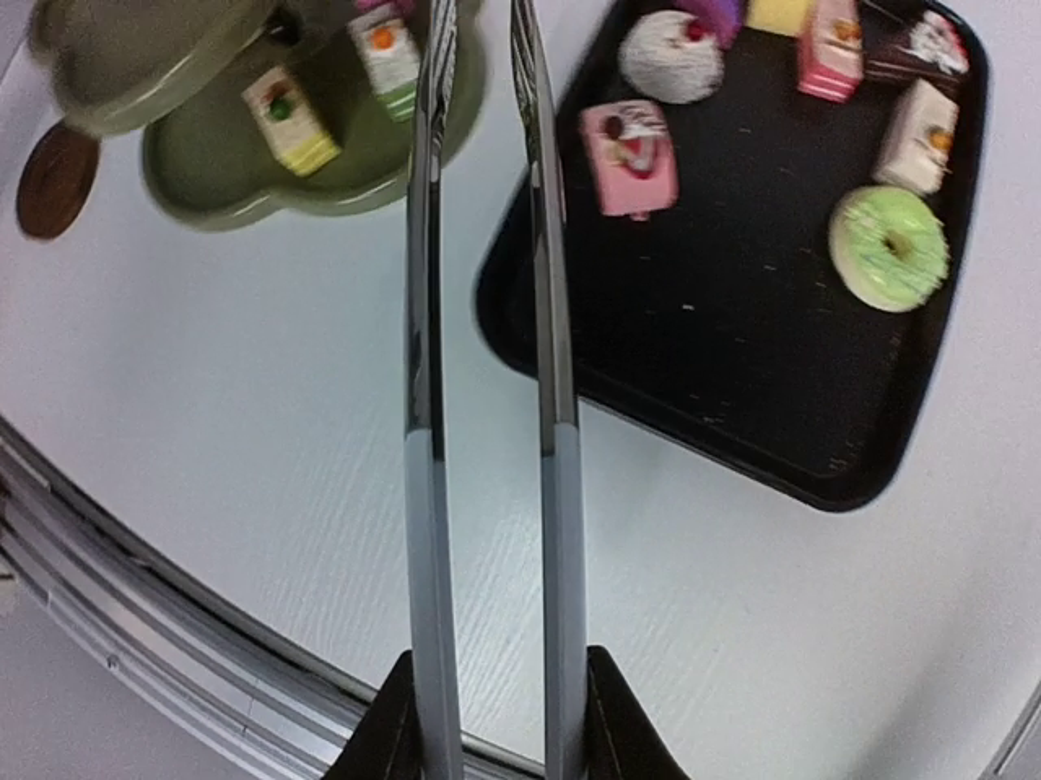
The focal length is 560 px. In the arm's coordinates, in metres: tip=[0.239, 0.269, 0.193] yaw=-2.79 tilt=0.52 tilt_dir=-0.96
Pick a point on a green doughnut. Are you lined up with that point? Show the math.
Green doughnut: pixel (890, 255)
Going straight down, the gripper lands at: (505, 676)
Gap right in the picture ~ 0.175 m
Gap up in the picture ~ 0.123 m
Picture right, in the arm's axes = (cos(yaw), sin(yaw)) = (cos(-2.79), sin(-2.79)) = (-0.939, -0.344)
Picture up, in the arm's axes = (-sin(yaw), cos(yaw)) = (0.344, -0.939)
Move = gap right * picture right + gap up * picture up = 0.175 * (-0.939, -0.344) + 0.123 * (0.344, -0.939) = (-0.122, -0.176) m
Goal = tip + move = (0.239, 0.269) + (-0.122, -0.176) = (0.117, 0.093) m
Distance to move = sqrt((-0.122)**2 + (-0.176)**2) = 0.214 m
Lined up (within 0.02 m)? 0.214 >= 0.02, so no
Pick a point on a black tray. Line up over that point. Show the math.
Black tray: pixel (724, 337)
Going straight down, the gripper lands at: (505, 676)
Gap right in the picture ~ 0.088 m
Gap up in the picture ~ 0.086 m
Picture right, in the arm's axes = (cos(yaw), sin(yaw)) = (cos(-2.79), sin(-2.79)) = (-0.939, -0.344)
Picture up, in the arm's axes = (-sin(yaw), cos(yaw)) = (0.344, -0.939)
Move = gap right * picture right + gap up * picture up = 0.088 * (-0.939, -0.344) + 0.086 * (0.344, -0.939) = (-0.053, -0.111) m
Goal = tip + move = (0.239, 0.269) + (-0.053, -0.111) = (0.186, 0.158) m
Distance to move = sqrt((-0.053)**2 + (-0.111)**2) = 0.123 m
Lined up before the move (within 0.02 m)? 0.123 >= 0.02, so no
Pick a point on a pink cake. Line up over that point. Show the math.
Pink cake: pixel (627, 134)
Going straight down, the gripper lands at: (505, 676)
Gap right in the picture ~ 0.038 m
Gap up in the picture ~ 0.173 m
Picture right, in the arm's axes = (cos(yaw), sin(yaw)) = (cos(-2.79), sin(-2.79)) = (-0.939, -0.344)
Picture up, in the arm's axes = (-sin(yaw), cos(yaw)) = (0.344, -0.939)
Move = gap right * picture right + gap up * picture up = 0.038 * (-0.939, -0.344) + 0.173 * (0.344, -0.939) = (0.024, -0.176) m
Goal = tip + move = (0.239, 0.269) + (0.024, -0.176) = (0.263, 0.093) m
Distance to move = sqrt(0.024**2 + (-0.176)**2) = 0.178 m
Lined up before the move (within 0.02 m)? 0.178 >= 0.02, so no
